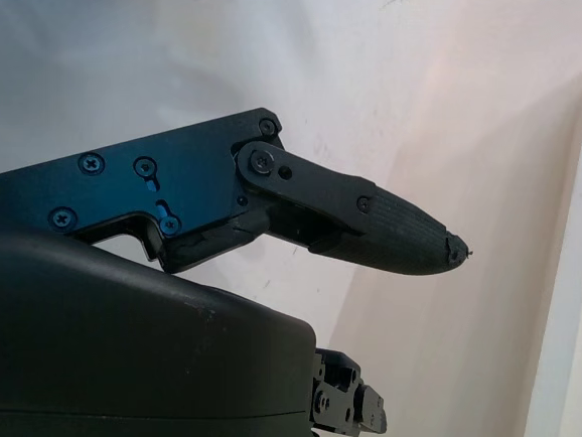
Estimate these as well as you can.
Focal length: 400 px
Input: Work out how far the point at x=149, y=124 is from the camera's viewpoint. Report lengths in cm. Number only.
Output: 23.6
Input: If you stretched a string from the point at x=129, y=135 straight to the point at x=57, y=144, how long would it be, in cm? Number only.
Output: 4.0
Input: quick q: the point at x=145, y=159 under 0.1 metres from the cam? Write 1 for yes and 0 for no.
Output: 1
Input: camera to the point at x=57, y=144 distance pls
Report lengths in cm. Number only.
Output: 19.4
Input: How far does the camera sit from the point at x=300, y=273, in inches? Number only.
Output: 16.8
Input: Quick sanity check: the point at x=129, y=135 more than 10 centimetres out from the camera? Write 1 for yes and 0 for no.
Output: 1
